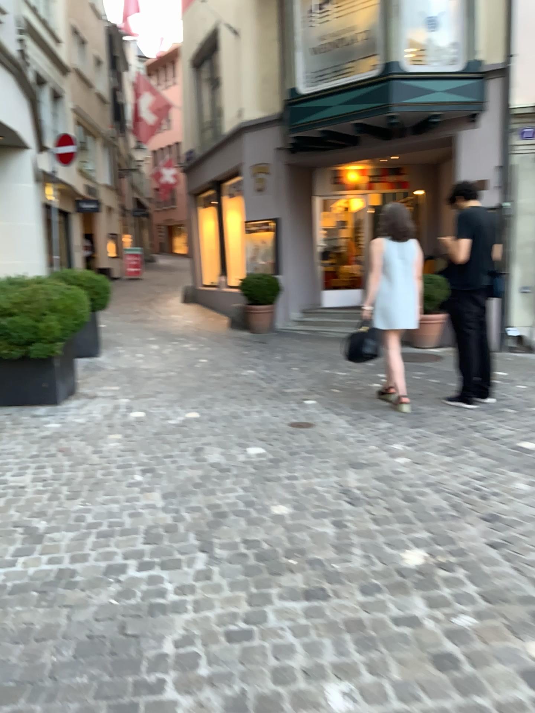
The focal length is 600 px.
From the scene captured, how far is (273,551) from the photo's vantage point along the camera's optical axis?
8.65 ft

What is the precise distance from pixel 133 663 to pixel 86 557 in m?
0.79

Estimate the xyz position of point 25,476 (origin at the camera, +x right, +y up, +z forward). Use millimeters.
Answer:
(-1425, -754, 3529)

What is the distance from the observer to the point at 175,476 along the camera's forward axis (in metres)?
3.54

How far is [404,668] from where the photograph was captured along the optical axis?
1.88 meters

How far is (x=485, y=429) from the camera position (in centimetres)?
449

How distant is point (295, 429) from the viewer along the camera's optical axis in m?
4.52

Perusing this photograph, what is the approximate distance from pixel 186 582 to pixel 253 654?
0.53m

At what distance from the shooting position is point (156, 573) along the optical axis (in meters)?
2.45

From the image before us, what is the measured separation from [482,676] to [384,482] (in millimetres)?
1625

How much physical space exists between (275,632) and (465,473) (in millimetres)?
1903

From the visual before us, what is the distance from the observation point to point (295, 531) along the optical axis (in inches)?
111

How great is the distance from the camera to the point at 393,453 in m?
3.93

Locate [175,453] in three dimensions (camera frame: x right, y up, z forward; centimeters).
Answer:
(-60, -69, 394)

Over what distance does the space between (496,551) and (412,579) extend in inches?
18.7

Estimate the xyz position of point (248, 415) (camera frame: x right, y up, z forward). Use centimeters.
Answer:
(-15, -54, 490)

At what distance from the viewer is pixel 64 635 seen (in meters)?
2.06
